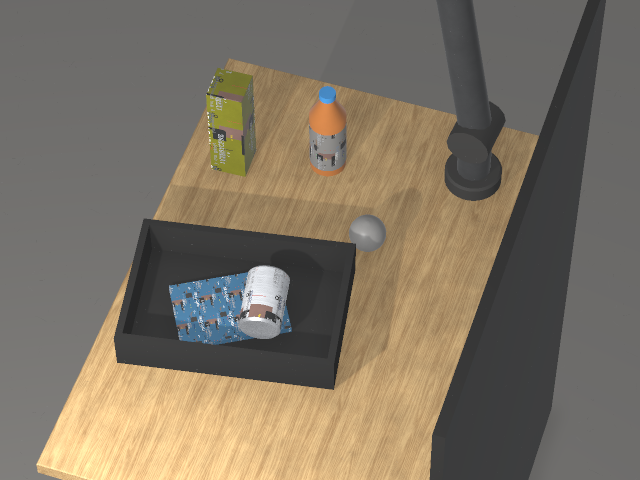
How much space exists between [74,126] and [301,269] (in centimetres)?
153.2

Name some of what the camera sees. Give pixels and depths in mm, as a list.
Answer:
- can (264, 302): 3988 mm
- ball (367, 233): 4107 mm

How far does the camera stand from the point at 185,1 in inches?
226.82

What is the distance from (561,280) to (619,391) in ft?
2.086

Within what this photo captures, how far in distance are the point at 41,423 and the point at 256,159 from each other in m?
1.040

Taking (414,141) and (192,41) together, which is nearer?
(414,141)

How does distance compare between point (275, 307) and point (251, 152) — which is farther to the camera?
point (251, 152)

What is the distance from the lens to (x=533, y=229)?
12.507ft

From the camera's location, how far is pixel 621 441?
4.986 meters

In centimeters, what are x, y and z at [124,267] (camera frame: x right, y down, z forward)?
(-44.5, 6.3, 527.4)

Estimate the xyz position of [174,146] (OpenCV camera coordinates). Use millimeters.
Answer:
(-344, -221, 5484)

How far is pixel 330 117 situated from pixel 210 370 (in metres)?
0.512

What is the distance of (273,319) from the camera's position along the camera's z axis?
3982mm

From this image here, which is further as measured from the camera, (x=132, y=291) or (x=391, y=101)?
(x=391, y=101)

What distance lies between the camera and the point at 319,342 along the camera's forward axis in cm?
403.7

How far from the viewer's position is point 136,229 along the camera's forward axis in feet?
17.514

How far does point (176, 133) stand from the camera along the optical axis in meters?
5.508

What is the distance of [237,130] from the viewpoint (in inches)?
163.67
